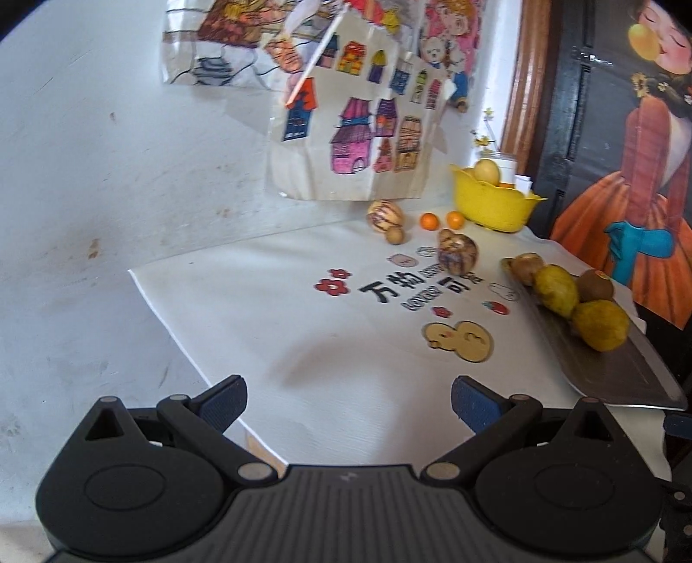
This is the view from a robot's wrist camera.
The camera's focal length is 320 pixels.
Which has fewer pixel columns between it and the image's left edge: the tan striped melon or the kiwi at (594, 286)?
the tan striped melon
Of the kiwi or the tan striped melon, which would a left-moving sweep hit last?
the tan striped melon
